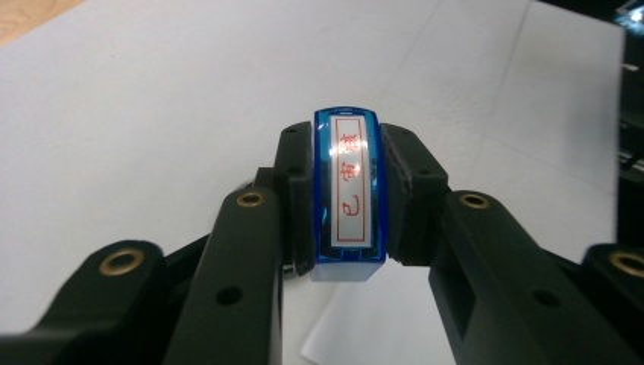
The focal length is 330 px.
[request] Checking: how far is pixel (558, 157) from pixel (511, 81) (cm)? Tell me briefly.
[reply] About 8.8 centimetres.
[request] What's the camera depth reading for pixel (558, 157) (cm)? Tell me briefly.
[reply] Maybe 27.1 centimetres.
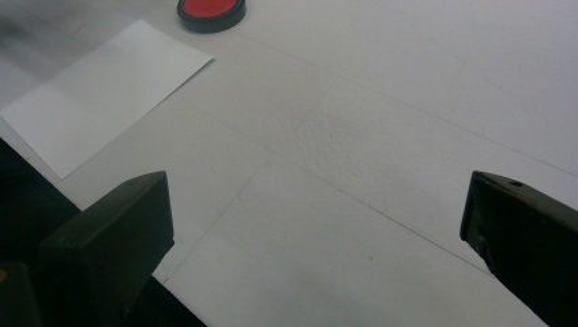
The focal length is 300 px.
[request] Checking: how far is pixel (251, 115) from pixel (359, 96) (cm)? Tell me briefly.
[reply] About 8.6 centimetres.
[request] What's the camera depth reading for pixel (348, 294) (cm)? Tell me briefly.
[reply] Maybe 16.1 centimetres.
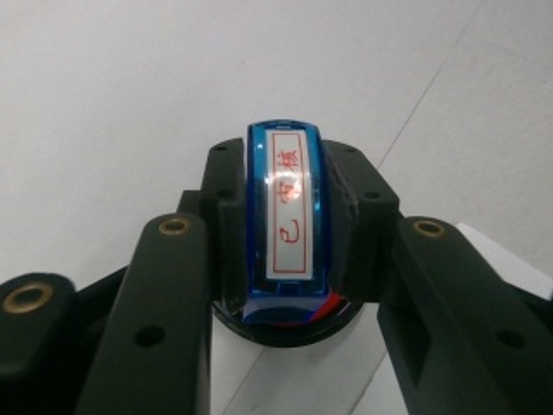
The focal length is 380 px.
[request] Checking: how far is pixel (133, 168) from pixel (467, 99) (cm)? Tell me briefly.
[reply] About 16.2 centimetres.
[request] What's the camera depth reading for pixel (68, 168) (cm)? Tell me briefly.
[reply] Maybe 16.7 centimetres.
